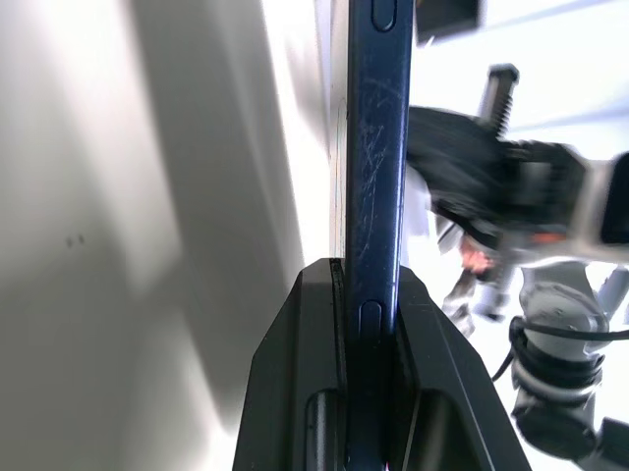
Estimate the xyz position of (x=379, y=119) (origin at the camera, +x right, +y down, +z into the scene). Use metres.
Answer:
(0.011, -0.019, 0.064)

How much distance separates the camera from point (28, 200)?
69 millimetres

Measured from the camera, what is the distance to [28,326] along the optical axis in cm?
6.8

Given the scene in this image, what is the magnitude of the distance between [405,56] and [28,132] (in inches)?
2.69

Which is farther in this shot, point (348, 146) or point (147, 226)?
point (147, 226)

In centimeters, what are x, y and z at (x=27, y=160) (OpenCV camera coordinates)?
(-5.2, -1.4, 6.9)

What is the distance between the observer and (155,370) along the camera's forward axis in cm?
8.8

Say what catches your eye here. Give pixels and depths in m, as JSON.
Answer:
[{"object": "phone", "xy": [377, 147], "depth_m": 0.065}]

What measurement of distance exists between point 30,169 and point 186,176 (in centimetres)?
3.9

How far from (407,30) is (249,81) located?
94 mm

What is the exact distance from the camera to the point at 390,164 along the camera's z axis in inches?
2.55

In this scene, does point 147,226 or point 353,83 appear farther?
point 147,226

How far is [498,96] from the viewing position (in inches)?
6.54

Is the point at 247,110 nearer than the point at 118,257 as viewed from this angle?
No

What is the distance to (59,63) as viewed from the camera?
75mm

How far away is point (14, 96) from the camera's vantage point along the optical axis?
2.67 inches

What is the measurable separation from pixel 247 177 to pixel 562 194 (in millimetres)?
131

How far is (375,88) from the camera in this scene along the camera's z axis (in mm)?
64
